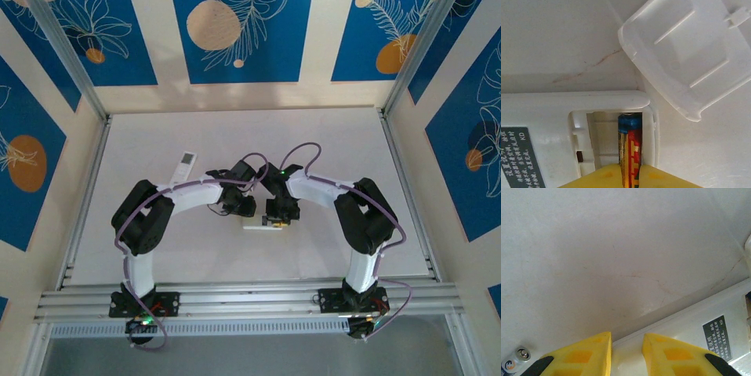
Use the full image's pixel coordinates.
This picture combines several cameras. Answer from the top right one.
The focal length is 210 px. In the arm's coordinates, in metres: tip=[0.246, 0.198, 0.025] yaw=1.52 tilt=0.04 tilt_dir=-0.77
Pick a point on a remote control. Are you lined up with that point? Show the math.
Remote control: at (526, 117)
Going straight down, the gripper lands at: (632, 154)
Offset right in the picture: about -0.043 m
Offset up in the picture: about 0.030 m
Picture right, in the arm's axes = (cos(yaw), sin(yaw)) = (cos(1.52), sin(1.52)) = (0.051, 0.999)
Picture up, in the arm's axes = (-sin(yaw), cos(yaw)) = (-0.999, 0.051)
Move = offset right * picture right + offset up * picture up = -0.043 * (0.051, 0.999) + 0.030 * (-0.999, 0.051) = (-0.032, -0.041) m
New position = tip + move = (0.246, 0.198) + (-0.032, -0.041) = (0.214, 0.157) m
Length of the move = sqrt((-0.032)^2 + (-0.041)^2) = 0.052 m
Lined up (within 0.02 m)? 0.052 >= 0.02, so no
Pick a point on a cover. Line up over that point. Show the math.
Cover: at (693, 48)
Going straight down, the gripper lands at: (632, 154)
Offset right in the picture: about 0.022 m
Offset up in the picture: about 0.055 m
Picture right, in the arm's axes = (cos(yaw), sin(yaw)) = (cos(1.52), sin(1.52)) = (0.051, 0.999)
Picture up, in the arm's axes = (-sin(yaw), cos(yaw)) = (-0.999, 0.051)
Move = offset right * picture right + offset up * picture up = 0.022 * (0.051, 0.999) + 0.055 * (-0.999, 0.051) = (-0.054, 0.025) m
New position = tip + move = (0.246, 0.198) + (-0.054, 0.025) = (0.192, 0.223) m
Length of the move = sqrt((-0.054)^2 + 0.025^2) = 0.060 m
Lined up already (within 0.02 m)? 0.060 >= 0.02, so no
